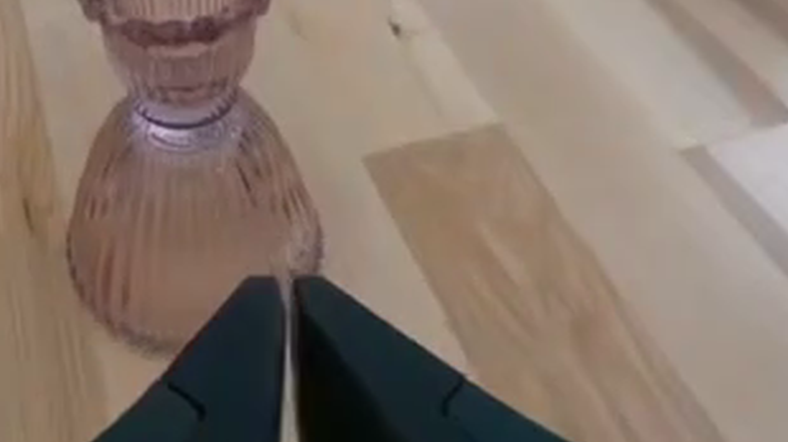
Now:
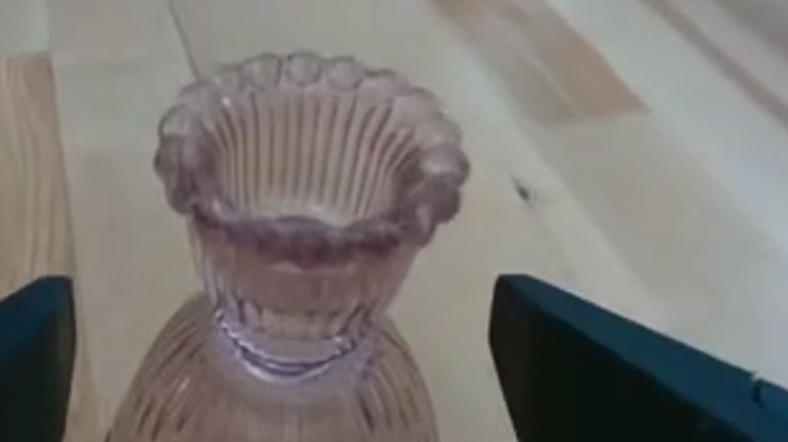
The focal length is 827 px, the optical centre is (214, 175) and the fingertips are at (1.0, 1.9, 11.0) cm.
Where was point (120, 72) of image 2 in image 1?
out of view
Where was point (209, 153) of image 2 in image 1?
out of view
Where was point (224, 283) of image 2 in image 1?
[132, 71]
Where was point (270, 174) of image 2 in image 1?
out of view
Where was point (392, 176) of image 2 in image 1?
out of view
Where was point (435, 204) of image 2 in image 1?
[262, 9]
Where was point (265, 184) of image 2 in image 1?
[155, 4]
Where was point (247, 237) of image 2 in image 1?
[135, 31]
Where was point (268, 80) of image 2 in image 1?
out of view
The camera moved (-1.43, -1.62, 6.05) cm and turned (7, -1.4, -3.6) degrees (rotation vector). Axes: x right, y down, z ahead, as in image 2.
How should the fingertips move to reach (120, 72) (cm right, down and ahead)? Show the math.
Same point in image 1: out of view, so can't triangulate
Depth by eye ≈ 27.7 cm
Right of the camera = (x − centre x) × depth / focal length = (120 − 214) × 27.7 / 827 = -3.1 cm
Down from the camera = (y − centre y) × depth / focal length = (72 − 175) × 27.7 / 827 = -3.4 cm
From the fingertips = (right, down, depth) − fingertips = (-3.1, -3.4, 27.7) − (1.0, 1.9, 11.0) = (-4.1, -5.3, 16.7) cm
Between the fingers? no
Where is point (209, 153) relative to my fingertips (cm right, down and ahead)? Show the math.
Same point in image 1: out of view, so can't triangulate
Depth by eye ≈ 10.8 cm
Right of the camera = (x − centre x) × depth / focal length = (209 − 214) × 10.8 / 827 = -0.1 cm
Down from the camera = (y − centre y) × depth / focal length = (153 − 175) × 10.8 / 827 = -0.3 cm
From the fingertips = (right, down, depth) − fingertips = (-0.1, -0.3, 10.8) − (1.0, 1.9, 11.0) = (-1.1, -2.2, -0.2) cm
Between the fingers? no
